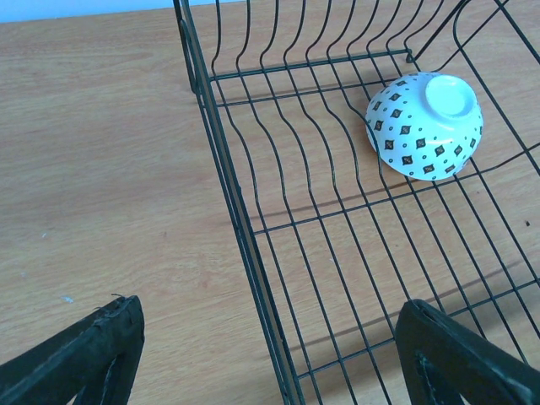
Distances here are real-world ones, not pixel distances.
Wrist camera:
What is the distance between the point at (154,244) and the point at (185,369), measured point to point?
My estimate is 0.106 m.

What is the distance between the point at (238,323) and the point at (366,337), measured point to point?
My estimate is 0.114 m.

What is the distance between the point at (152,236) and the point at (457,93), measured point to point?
My estimate is 0.306 m.

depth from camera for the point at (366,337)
Estimated at 0.289 m.

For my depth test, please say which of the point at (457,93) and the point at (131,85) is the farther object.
It would be the point at (131,85).

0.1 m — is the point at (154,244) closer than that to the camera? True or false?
False.

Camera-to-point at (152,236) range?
Looks like 0.293 m.

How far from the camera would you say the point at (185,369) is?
About 0.260 m.

